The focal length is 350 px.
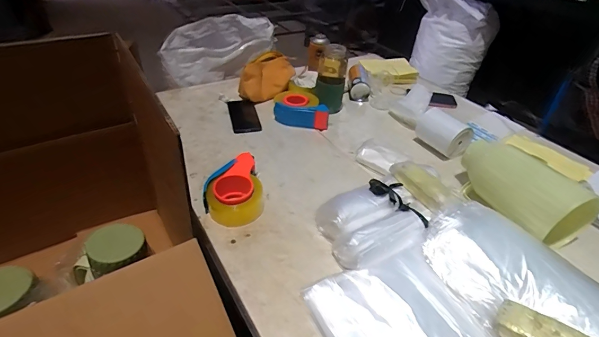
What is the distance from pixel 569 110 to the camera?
116.3 cm

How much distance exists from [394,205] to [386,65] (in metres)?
0.719

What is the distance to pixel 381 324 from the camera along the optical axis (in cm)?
51.8

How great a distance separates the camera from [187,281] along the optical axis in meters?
0.587

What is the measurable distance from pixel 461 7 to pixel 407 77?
3.788ft

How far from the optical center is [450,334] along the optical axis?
0.496 m

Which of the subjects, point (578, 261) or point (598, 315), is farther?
point (578, 261)

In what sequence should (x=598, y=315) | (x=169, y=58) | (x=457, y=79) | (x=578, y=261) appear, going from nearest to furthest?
(x=598, y=315) → (x=578, y=261) → (x=169, y=58) → (x=457, y=79)

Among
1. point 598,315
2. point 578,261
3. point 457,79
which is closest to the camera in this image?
point 598,315

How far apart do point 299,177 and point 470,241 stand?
1.229 feet

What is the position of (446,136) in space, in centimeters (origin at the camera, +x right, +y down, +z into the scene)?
(37.7, -8.2, 88.5)

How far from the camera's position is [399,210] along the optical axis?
26.98 inches

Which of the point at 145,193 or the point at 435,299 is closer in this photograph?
the point at 435,299

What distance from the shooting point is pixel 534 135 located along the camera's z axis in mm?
1003

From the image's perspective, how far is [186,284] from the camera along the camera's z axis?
58.7 cm

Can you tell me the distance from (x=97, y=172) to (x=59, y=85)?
232 mm

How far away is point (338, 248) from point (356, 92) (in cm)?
64.6

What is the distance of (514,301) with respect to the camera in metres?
0.512

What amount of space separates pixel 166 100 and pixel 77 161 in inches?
12.47

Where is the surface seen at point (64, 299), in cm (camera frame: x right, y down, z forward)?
(-34.1, 19.0, 50.1)

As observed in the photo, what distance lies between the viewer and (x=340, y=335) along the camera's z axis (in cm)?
51.0

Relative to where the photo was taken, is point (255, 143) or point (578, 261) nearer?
point (578, 261)

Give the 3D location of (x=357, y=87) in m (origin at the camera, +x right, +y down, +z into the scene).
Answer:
(0.186, -0.258, 1.104)
